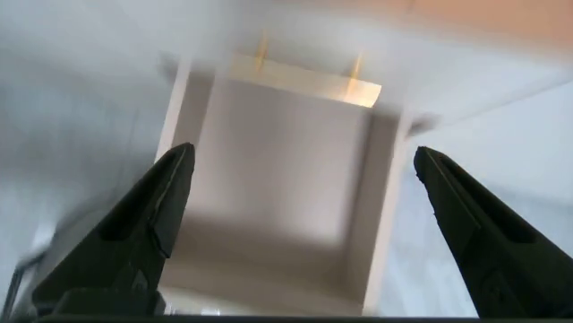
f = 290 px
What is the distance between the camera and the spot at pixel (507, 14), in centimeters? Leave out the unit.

17.9

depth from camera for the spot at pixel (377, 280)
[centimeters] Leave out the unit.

42.1

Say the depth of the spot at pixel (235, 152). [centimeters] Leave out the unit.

54.2

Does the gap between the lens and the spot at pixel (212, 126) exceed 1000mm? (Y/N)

N

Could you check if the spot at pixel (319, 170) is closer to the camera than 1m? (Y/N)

Y

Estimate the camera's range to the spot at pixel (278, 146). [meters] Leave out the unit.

0.547

